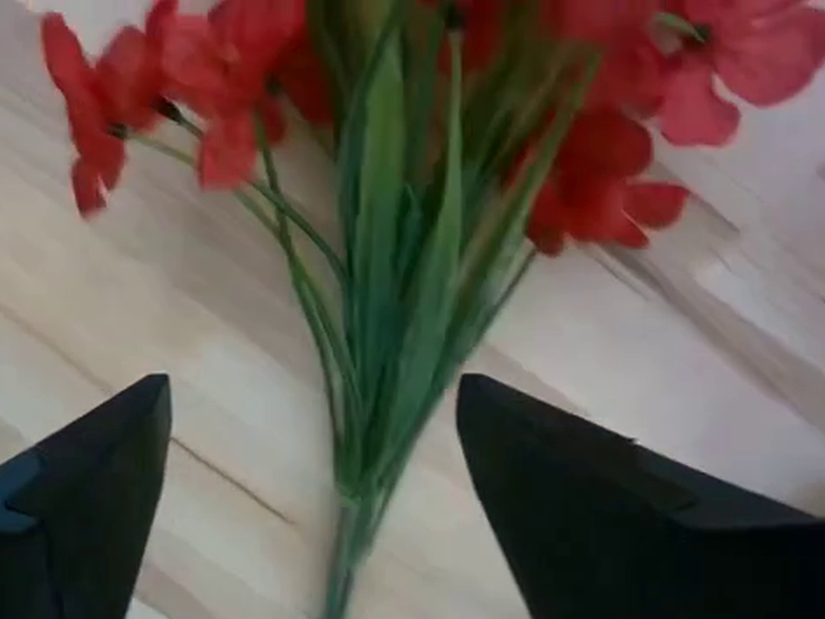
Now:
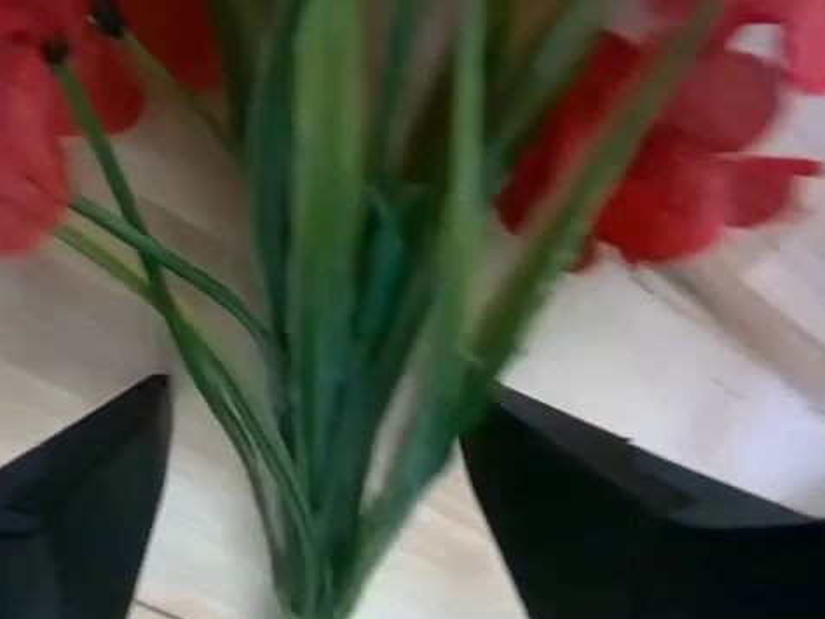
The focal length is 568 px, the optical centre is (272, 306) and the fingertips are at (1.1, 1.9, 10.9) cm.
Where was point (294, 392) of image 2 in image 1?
[355, 312]
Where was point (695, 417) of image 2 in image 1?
[675, 406]
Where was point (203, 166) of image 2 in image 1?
[316, 166]
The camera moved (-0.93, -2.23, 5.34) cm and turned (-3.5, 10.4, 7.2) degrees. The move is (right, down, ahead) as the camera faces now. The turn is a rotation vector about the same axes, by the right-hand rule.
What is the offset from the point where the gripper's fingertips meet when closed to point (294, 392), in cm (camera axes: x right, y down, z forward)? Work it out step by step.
In image 1: (355, 312)
Lens distortion: small
With the camera's turn undone = (355, 312) rotated by (3.5, -10.4, -7.2) degrees = (250, 273)
Disparity in y = 273 - 392 = -119 px
Pixels from centre = 273 - 306 = -33 px
Depth = (focal length * move down - pixels from centre * move ahead) / disparity = (568 * (-2.23) - (-33) * 5.34) / (-119) = (-1266.64 - (-176.22)) / (-119) = -1090.42 / (-119) = 9.2 cm
Right of the camera = (x - centre x) * depth / focal length = (294 - 272) * 9.2 / 568 = 0.4 cm
Down from the camera = (y - centre y) * depth / focal length = (392 - 306) * 9.2 / 568 = 1.4 cm
From the fingertips = (right, down, depth) - fingertips = (0.4, 1.4, 9.2) - (1.1, 1.9, 10.9) = (-0.7, -0.5, -1.7) cm
Would closing now pinch that exact spot? maybe
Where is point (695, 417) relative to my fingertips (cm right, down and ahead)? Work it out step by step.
In image 1: (675, 406)
Lens distortion: small
With the camera's turn undone = (675, 406) rotated by (3.5, -10.4, -7.2) degrees = (541, 323)
Disparity in x = 541 - 695 = -154 px
Pixels from centre = 541 - 272 = 269 px
Depth = (focal length * move right - pixels from centre * move ahead) / disparity = (568 * (-0.93) - 269 * 5.34) / (-154) = (-528.24 - 1436.46) / (-154) = -1964.7 / (-154) = 12.8 cm
Right of the camera ≈ 9.7 cm
Down from the camera ≈ 2.5 cm
From the fingertips = (right, down, depth) - fingertips = (9.7, 2.5, 12.8) - (1.1, 1.9, 10.9) = (8.6, 0.6, 1.9) cm
Would closing now pinch that exact spot? no
